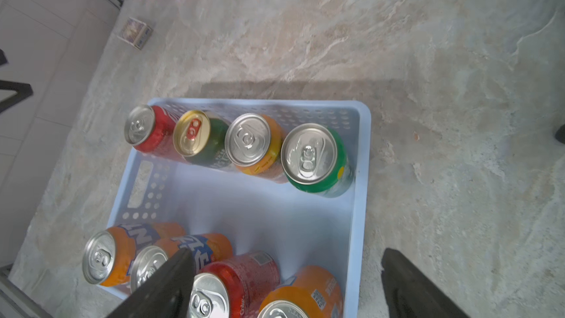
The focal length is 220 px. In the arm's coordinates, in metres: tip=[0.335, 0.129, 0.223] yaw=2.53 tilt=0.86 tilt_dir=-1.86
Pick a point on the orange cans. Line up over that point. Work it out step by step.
Orange cans: at (128, 241)
Where the gripper would land: (344, 231)
Offset right in the image ≈ -0.250 m
Offset up in the image ≈ -0.014 m
Image right, in the arm's axes = (cos(yaw), sin(yaw)) = (cos(2.53), sin(2.53)) = (-0.819, 0.574)
Image up, in the arm's axes = (-sin(yaw), cos(yaw)) = (-0.574, -0.819)
Move = offset right × image right + offset up × image up = -0.250 × (-0.819, 0.574) + (-0.014) × (-0.574, -0.819) = (0.213, -0.132) m
Goal = tip + move = (0.335, 0.129) + (0.213, -0.132) = (0.548, -0.003) m
Distance to move = √(0.213² + (-0.132)²) = 0.251 m
Lined up before moving (within 0.02 m)? 0.251 ≥ 0.02, so no
